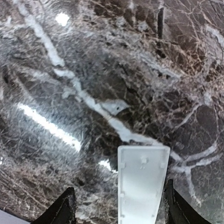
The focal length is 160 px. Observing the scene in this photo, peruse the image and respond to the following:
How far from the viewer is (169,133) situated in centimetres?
8.5

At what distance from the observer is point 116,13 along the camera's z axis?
2.77 inches

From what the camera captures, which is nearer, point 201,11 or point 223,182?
point 201,11

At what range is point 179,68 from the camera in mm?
75

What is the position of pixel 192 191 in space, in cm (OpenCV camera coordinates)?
(5.7, 5.7, 9.7)

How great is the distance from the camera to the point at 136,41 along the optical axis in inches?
2.90

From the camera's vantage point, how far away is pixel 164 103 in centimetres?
8.1

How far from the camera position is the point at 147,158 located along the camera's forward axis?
8.9 centimetres

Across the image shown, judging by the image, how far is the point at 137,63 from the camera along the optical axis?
77 mm

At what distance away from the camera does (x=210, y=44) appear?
0.069 m

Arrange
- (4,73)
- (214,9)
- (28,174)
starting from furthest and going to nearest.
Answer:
(28,174)
(4,73)
(214,9)

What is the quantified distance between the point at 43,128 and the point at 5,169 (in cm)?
6.1

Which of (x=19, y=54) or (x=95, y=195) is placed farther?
(x=95, y=195)

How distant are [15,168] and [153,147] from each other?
0.102m

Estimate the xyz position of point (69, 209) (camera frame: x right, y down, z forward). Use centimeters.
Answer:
(-2.5, 5.6, 8.0)

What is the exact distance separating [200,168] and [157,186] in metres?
0.030

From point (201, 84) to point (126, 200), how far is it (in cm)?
8.8

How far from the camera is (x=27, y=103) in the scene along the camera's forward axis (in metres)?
0.088

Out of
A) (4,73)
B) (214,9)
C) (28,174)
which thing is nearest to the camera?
(214,9)

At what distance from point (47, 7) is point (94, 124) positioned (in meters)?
0.071

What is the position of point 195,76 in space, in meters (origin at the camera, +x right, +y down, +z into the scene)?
(0.043, -0.018, 0.075)

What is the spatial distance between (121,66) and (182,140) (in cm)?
5.3

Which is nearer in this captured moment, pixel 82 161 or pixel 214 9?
pixel 214 9
